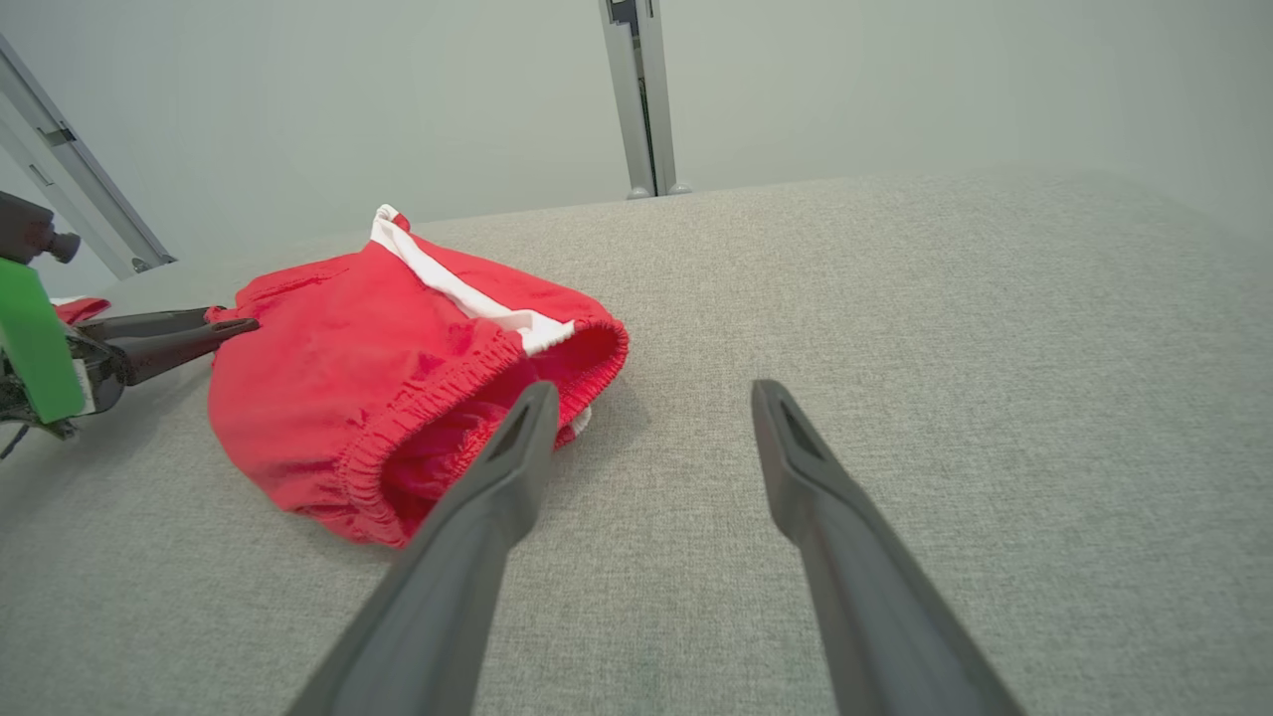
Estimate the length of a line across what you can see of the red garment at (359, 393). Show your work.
Physical size: about 14.8 cm
Endpoints: (240, 469), (539, 279)
Size in pixels = sqrt((539 - 240)^2 + (469 - 279)^2) = 354 px
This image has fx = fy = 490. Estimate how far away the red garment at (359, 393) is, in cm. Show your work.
Distance from the camera = focal length * physical size / size in pixels = 490 * 14.8 / 354 = 20.5 cm
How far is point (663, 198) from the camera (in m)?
0.45
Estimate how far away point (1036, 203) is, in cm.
33.9
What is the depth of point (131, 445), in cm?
27.4
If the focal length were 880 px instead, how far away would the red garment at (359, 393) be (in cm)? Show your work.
Distance from the camera = focal length * physical size / size in pixels = 880 * 14.8 / 354 = 36.8 cm
